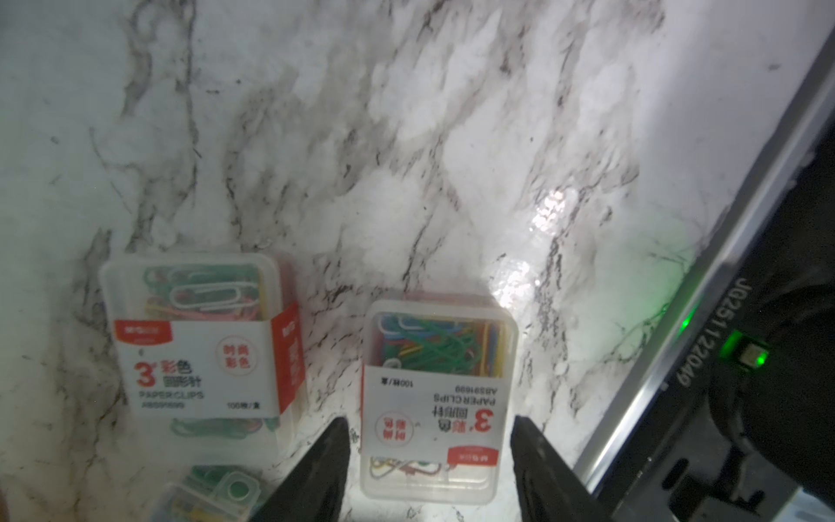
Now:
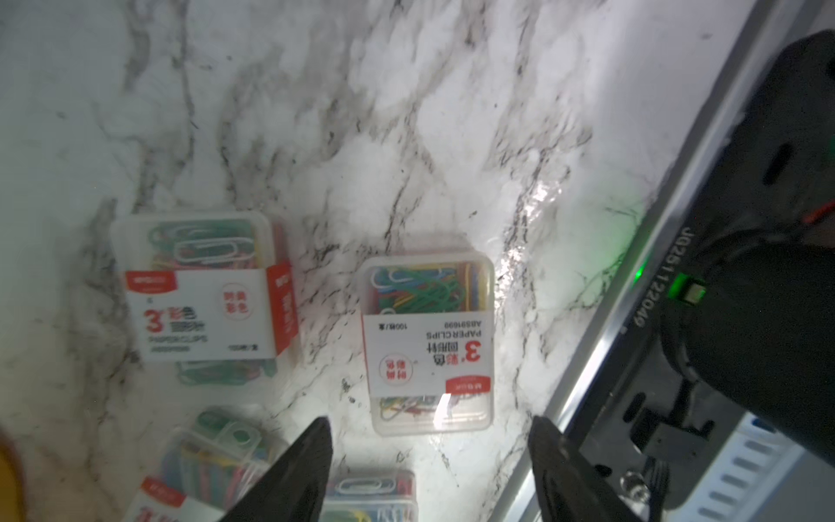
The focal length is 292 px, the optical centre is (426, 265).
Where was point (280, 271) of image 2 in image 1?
[287, 318]
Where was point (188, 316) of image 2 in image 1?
[183, 371]
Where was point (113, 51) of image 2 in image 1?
[112, 73]
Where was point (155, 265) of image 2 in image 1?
[149, 309]
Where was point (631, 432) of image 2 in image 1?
[670, 501]
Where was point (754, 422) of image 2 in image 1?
[804, 491]
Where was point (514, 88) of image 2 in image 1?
[553, 120]
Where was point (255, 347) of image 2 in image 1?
[256, 405]
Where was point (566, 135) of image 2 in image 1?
[609, 173]
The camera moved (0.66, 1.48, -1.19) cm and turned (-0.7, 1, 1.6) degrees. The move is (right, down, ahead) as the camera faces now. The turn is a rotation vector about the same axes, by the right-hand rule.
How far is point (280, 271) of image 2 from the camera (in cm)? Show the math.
Match in image 1: (287, 318)
Lens distortion: small
Corrected for the turn = (287, 318) rotated by (0.7, -1, -1.6) degrees = (283, 319)
Shift in y = 319 − 271 = 48 px
Pixels from centre = 319 − 265 = 54 px
Depth = (focal length × move down − pixels from centre × move ahead) ÷ shift = (292 × 1.48 − 54 × (-1.19)) ÷ 48 = (432.16 − (-64.26)) ÷ 48 = 496.42 ÷ 48 = 10.3 cm
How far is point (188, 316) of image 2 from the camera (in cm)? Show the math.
Match in image 1: (183, 371)
Lens distortion: small
Corrected for the turn = (183, 371) rotated by (0.7, -1, -1.6) degrees = (178, 375)
Shift in y = 375 − 316 = 59 px
Pixels from centre = 375 − 265 = 110 px
Depth = (focal length × move down − pixels from centre × move ahead) ÷ shift = (292 × 1.48 − 110 × (-1.19)) ÷ 59 = (432.16 − (-130.9)) ÷ 59 = 563.06 ÷ 59 = 9.5 cm
